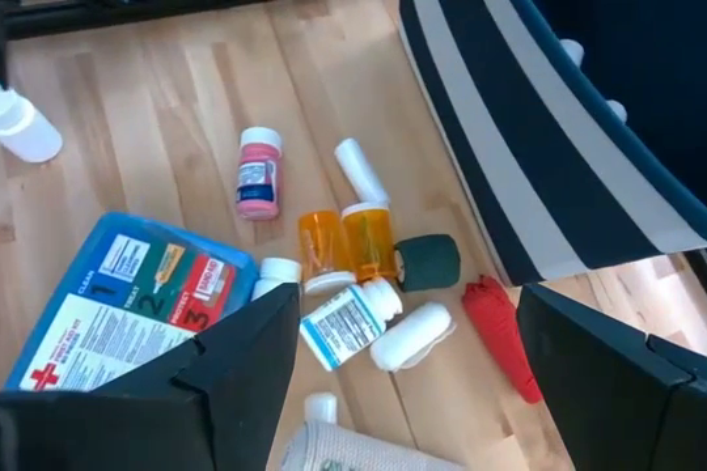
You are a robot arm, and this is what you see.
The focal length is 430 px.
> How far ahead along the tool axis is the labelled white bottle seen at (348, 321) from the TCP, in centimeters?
Estimated 21.2 cm.
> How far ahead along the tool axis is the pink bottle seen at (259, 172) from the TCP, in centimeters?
Estimated 28.4 cm.
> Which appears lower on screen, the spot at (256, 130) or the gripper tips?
In the photo, the gripper tips appear lower than the spot at (256, 130).
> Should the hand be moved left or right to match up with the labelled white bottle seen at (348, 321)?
Should be left.
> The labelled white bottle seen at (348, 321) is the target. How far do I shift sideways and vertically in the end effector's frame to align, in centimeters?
It's 3.7 cm to the left and 13.6 cm down.
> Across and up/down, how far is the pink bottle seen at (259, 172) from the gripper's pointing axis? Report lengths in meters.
The sideways and vertical offset from the gripper's axis to the pink bottle seen at (259, 172) is 0.120 m to the left and 0.025 m down.
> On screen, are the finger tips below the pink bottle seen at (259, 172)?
Yes.
